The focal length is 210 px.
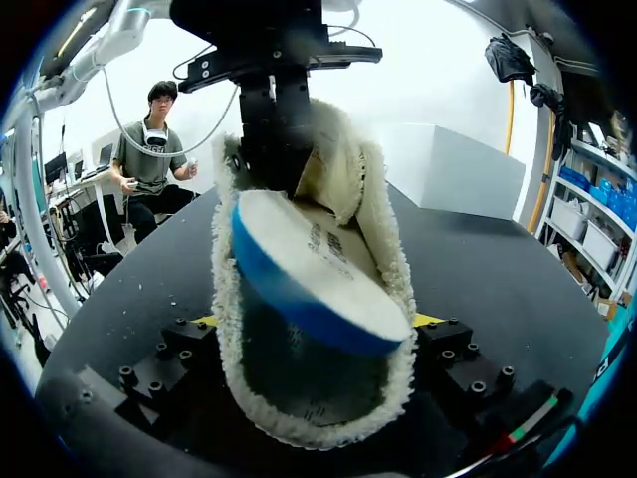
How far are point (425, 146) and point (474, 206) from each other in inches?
6.23

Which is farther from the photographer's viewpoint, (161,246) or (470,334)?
(161,246)

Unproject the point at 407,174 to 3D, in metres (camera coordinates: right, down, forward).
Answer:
(0.167, -0.119, 0.362)

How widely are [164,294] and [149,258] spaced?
2.51 inches

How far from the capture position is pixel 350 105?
1271 mm

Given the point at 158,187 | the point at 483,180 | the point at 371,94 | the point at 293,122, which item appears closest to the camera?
the point at 293,122

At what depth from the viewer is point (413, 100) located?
3.946 feet

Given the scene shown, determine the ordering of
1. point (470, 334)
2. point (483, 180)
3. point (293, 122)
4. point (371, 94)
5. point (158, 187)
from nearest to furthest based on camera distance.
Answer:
point (470, 334), point (293, 122), point (483, 180), point (158, 187), point (371, 94)

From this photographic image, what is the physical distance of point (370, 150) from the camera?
0.09m

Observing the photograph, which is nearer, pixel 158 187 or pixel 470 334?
pixel 470 334

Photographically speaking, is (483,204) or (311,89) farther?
(311,89)

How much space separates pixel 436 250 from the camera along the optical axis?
0.677ft

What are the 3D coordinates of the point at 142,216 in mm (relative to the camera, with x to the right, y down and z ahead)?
(-914, -107, 795)

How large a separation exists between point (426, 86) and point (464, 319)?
172.2 cm

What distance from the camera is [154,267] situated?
0.14 meters

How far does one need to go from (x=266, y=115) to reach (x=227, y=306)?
10.9 centimetres

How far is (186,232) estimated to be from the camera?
203 millimetres

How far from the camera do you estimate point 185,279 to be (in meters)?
0.14

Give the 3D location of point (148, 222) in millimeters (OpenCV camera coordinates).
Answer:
(-882, -76, 817)

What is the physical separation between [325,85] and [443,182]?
4.418 ft

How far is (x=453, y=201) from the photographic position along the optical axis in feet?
1.04

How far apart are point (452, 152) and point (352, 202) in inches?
11.48

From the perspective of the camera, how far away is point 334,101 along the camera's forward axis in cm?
126.4
